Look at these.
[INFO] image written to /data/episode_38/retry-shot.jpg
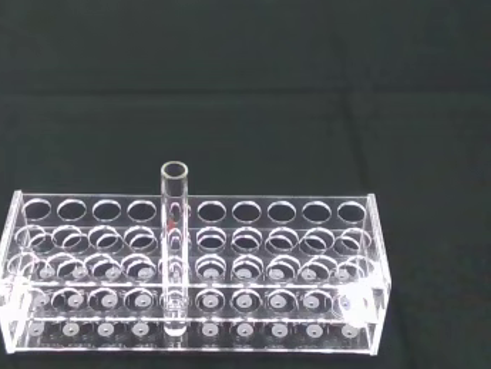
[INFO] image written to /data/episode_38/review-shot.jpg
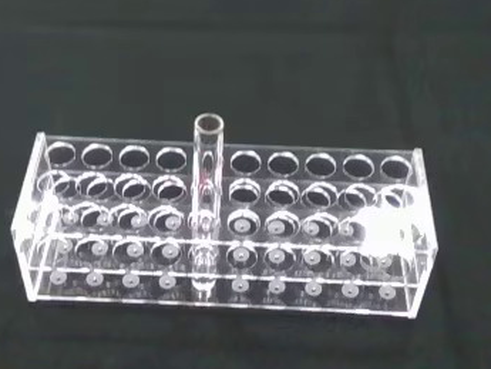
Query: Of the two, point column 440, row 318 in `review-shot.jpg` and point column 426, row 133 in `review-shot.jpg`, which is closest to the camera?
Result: Pretty sure it's point column 440, row 318 in `review-shot.jpg`.
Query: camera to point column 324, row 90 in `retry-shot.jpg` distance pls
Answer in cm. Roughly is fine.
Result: Point column 324, row 90 in `retry-shot.jpg` sits about 82 centimetres away.
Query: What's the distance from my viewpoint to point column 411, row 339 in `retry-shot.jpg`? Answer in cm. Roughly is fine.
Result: Close to 62 centimetres.
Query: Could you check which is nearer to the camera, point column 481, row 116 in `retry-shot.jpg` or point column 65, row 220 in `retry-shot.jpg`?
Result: Point column 65, row 220 in `retry-shot.jpg`, by the look of it.
